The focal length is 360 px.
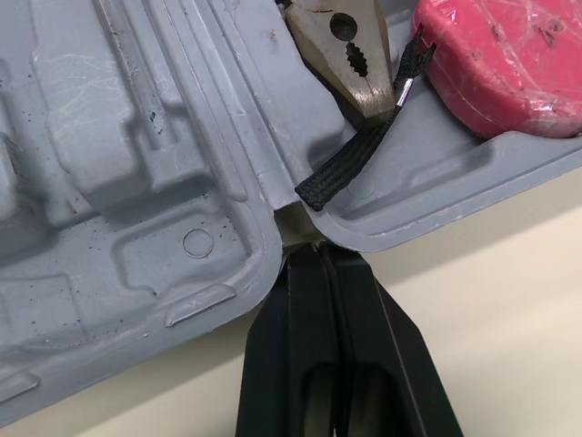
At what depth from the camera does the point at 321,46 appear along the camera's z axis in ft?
0.310

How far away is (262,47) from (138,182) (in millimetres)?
47

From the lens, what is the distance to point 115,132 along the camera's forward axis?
8.2 cm

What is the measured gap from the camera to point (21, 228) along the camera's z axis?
0.281 ft

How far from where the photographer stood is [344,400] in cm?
6.2

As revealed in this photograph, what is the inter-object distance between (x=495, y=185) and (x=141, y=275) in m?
0.091

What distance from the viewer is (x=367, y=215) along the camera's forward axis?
3.38 inches

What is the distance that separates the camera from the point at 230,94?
0.087 metres

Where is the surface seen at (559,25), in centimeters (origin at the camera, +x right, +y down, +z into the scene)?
(7.2, -5.1, 9.3)

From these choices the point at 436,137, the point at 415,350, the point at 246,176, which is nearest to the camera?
the point at 415,350

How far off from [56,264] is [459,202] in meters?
0.102

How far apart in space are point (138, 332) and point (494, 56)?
0.111 metres

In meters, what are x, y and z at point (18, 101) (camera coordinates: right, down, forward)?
(-0.072, -0.031, 0.094)

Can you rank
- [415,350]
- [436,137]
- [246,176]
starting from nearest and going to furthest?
1. [415,350]
2. [246,176]
3. [436,137]

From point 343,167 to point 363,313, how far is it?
35 millimetres

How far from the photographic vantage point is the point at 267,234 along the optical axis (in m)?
0.080

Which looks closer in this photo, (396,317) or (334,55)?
(396,317)

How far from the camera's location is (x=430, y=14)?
0.317 ft

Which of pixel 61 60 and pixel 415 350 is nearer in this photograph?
pixel 415 350

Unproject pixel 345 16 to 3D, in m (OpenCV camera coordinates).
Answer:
(0.015, -0.055, 0.095)

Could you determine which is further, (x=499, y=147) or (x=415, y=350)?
(x=499, y=147)

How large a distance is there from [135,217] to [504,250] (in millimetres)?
108

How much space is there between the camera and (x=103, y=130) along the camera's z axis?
8.2 cm
